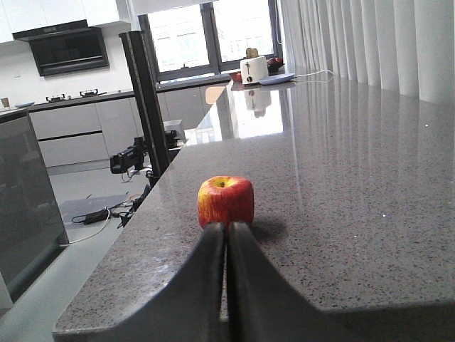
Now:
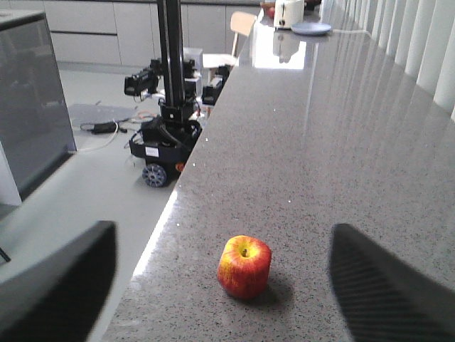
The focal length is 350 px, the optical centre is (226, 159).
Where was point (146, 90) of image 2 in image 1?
[133, 167]
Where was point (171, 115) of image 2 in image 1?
hidden
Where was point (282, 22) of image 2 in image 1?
[249, 78]
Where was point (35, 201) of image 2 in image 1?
[27, 298]
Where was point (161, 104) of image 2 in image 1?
[149, 175]
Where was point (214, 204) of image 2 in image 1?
[195, 188]
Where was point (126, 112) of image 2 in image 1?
[118, 199]
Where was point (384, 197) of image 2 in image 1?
[368, 152]
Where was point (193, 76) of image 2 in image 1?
[176, 145]
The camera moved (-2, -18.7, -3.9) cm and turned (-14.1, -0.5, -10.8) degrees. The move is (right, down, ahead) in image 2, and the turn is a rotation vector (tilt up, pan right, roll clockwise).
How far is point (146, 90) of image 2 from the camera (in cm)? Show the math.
Match in image 1: (133, 167)
Lens distortion: small
Without the rotation = (133, 167) rotated by (14.1, 0.5, 10.8) degrees = (142, 62)
Shift in y = 62 - 90 = -28 px
Pixels from centre = 62 - 159 = -97 px
Depth = (focal length * move down - pixels from centre * move ahead) / shift = (350 * (-18.7) - (-97) * (-3.9)) / (-28) = (-6545 - 378.3) / (-28) = -6923.3 / (-28) = 247.3 cm
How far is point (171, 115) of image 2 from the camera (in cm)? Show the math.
Match in image 1: hidden, so can't triangulate
Estimated depth ~ 226.8 cm
